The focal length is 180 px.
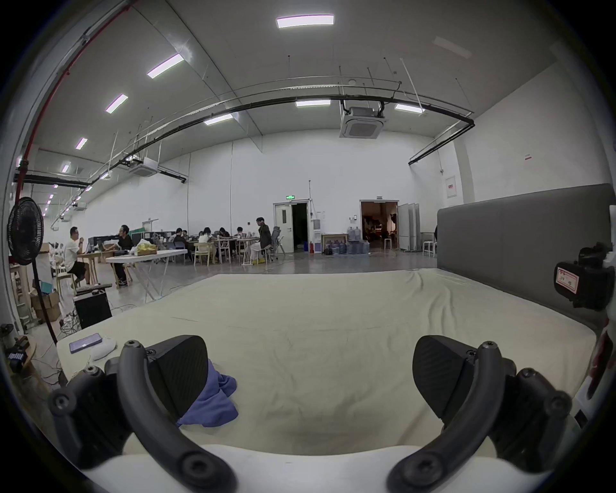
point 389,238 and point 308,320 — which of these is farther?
point 389,238

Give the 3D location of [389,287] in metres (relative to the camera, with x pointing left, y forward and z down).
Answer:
(-0.479, 0.994, 0.235)

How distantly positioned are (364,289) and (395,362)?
62.7 cm

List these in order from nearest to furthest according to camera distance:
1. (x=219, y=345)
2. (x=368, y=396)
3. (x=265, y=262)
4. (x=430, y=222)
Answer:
1. (x=368, y=396)
2. (x=219, y=345)
3. (x=265, y=262)
4. (x=430, y=222)

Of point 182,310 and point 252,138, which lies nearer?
point 182,310

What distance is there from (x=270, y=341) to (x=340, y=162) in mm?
7510

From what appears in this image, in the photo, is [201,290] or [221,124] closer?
[201,290]

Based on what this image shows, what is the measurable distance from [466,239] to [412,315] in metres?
0.807

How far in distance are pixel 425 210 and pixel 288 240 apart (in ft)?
19.848

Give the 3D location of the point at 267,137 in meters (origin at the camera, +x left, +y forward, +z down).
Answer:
(1.793, 6.925, -4.790)

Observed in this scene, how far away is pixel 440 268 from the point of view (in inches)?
50.73

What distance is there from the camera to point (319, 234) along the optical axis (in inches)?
275.27

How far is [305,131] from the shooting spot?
22.320 ft

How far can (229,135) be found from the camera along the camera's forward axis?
6.476 metres

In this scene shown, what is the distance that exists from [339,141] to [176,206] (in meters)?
8.190

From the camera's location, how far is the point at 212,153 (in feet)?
23.305

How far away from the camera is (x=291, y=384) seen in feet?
1.107

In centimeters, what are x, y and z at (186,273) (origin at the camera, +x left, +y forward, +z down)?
(302.5, 387.8, 65.8)

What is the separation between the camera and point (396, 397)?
0.260 metres

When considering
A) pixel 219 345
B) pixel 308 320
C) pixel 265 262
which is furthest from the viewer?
pixel 265 262

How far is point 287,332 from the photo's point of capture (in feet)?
1.910

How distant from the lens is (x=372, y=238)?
304.33 inches

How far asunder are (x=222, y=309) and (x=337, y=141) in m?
7.817
